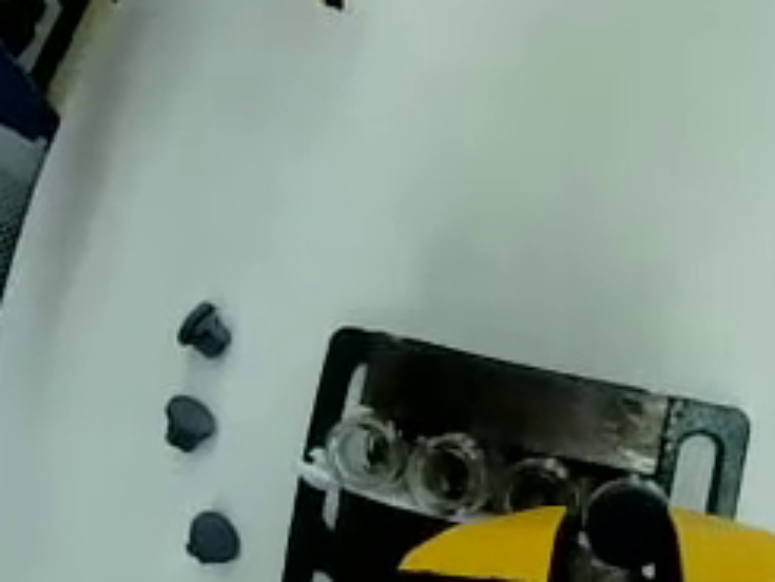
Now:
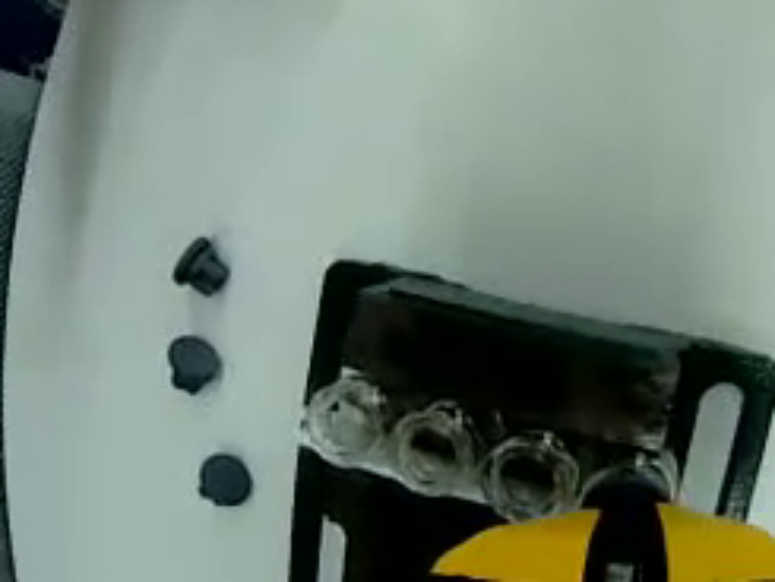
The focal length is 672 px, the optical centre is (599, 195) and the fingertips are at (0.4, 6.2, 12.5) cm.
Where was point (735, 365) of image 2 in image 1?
[708, 417]
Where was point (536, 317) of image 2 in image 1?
[533, 368]
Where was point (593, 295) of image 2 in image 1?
[576, 357]
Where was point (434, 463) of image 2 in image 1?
[449, 485]
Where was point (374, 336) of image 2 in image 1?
[386, 373]
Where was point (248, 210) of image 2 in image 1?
[246, 275]
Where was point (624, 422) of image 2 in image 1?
[622, 447]
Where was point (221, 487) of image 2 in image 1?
[209, 545]
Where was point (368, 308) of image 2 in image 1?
[377, 356]
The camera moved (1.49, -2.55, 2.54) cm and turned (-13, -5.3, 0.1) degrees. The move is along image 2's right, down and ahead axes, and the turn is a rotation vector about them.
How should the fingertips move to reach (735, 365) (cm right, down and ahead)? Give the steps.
In image 1: (708, 417)
Lens distortion: small
Corrected for the turn = (708, 417) rotated by (13, 5.3, -0.1) degrees = (767, 259)
Disparity in y = 259 − 365 = -106 px
Pixels from centre = 259 − 195 = 64 px
Depth = (focal length × move down − pixels from centre × move ahead) ÷ disparity = (672 × (-2.55) − 64 × 2.54) ÷ (-106) = (-1713.6 − 162.56) ÷ (-106) = -1876.16 ÷ (-106) = 17.7 cm
Right of the camera ≈ 3.7 cm
Down from the camera ≈ 4.6 cm
From the fingertips = (right, down, depth) − fingertips = (3.7, 4.6, 17.7) − (0.4, 6.2, 12.5) = (3.3, -1.6, 5.2) cm
Between the fingers? no
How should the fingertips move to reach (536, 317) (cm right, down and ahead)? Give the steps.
In image 1: (533, 368)
Lens distortion: small
Corrected for the turn = (533, 368) rotated by (13, 5.3, -0.1) degrees = (597, 211)
Disparity in y = 211 − 317 = -106 px
Pixels from centre = 211 − 195 = 16 px
Depth = (focal length × move down − pixels from centre × move ahead) ÷ disparity = (672 × (-2.55) − 16 × 2.54) ÷ (-106) = (-1713.6 − 40.64) ÷ (-106) = -1754.24 ÷ (-106) = 16.5 cm
Right of the camera = (x − centre x) × depth ÷ focal length = (536 − 599) × 16.5 ÷ 672 = -1.5 cm
Down from the camera = (y − centre y) × depth ÷ focal length = (317 − 195) × 16.5 ÷ 672 = 3.0 cm
From the fingertips = (right, down, depth) − fingertips = (-1.5, 3.0, 16.5) − (0.4, 6.2, 12.5) = (-1.9, -3.2, 4.0) cm
Between the fingers? no
